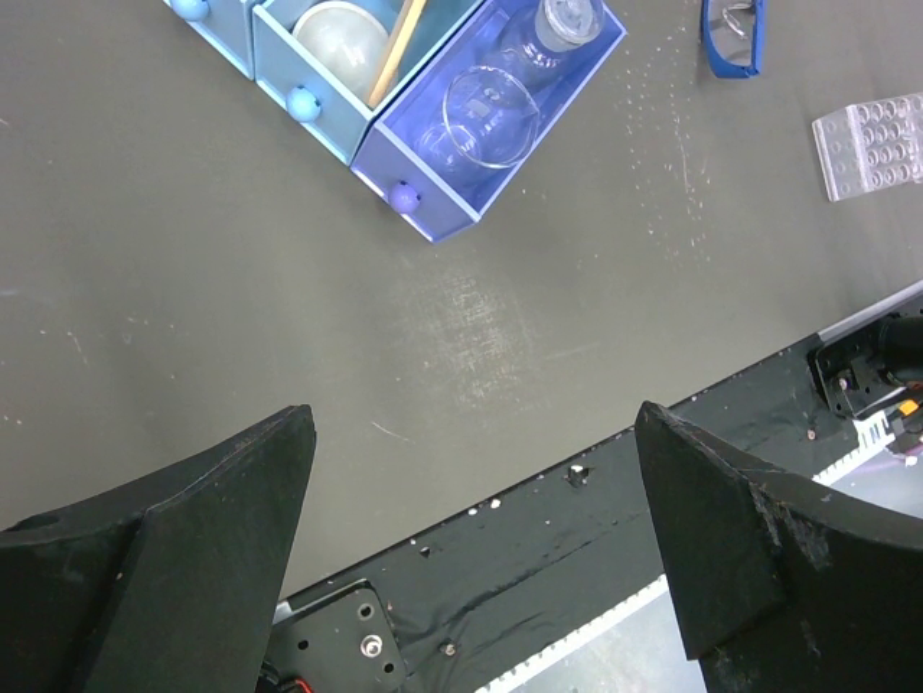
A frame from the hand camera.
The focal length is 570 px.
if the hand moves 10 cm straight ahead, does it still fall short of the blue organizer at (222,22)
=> yes
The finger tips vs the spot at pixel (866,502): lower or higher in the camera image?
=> higher
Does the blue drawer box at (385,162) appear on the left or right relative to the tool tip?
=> left
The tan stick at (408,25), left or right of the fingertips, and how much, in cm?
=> left by 3.8 cm
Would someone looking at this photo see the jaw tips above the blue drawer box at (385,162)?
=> no
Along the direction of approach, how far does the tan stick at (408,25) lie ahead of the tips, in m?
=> 0.264 m
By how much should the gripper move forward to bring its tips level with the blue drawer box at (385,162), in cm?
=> 20.2 cm
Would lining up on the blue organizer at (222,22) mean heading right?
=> no
